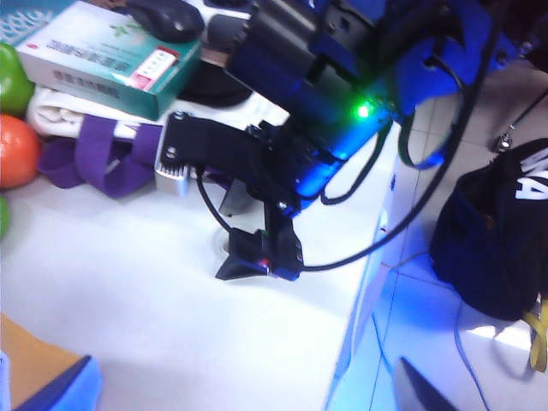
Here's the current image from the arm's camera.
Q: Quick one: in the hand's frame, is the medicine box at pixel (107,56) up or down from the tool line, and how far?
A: It's 0.022 metres up.
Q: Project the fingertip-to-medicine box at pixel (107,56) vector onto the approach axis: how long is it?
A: About 0.347 metres.
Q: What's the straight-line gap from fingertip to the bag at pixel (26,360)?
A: Estimated at 0.320 metres.
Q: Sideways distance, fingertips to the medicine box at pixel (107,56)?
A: Close to 0.167 metres to the left.
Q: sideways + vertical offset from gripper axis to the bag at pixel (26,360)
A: The gripper should go 0.205 metres to the left and 0.191 metres down.
